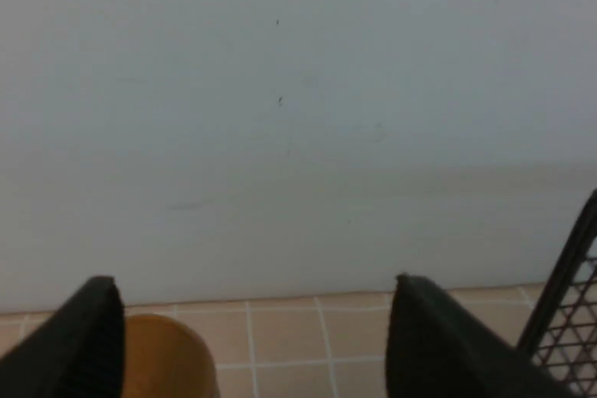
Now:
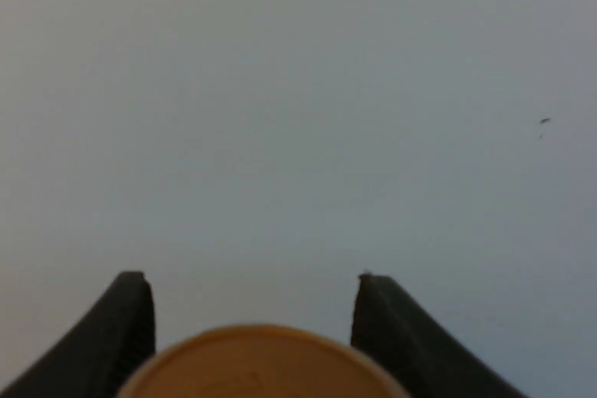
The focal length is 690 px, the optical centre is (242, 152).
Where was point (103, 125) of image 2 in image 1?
out of view
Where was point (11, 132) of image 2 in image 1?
out of view
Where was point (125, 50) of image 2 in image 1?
out of view
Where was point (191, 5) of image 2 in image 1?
out of view
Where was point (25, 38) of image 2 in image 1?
out of view
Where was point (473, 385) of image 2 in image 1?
on the gripper
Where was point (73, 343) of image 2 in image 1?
on the gripper
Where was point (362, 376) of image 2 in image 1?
on the gripper
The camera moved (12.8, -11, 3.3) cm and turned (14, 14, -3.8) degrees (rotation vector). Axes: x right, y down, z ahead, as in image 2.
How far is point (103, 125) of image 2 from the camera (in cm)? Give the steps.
Same point in image 1: out of view, so can't triangulate
Depth by eye ≈ 25.4 cm
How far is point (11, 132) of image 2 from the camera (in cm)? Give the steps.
Same point in image 1: out of view, so can't triangulate
Depth by eye ≈ 25.0 cm
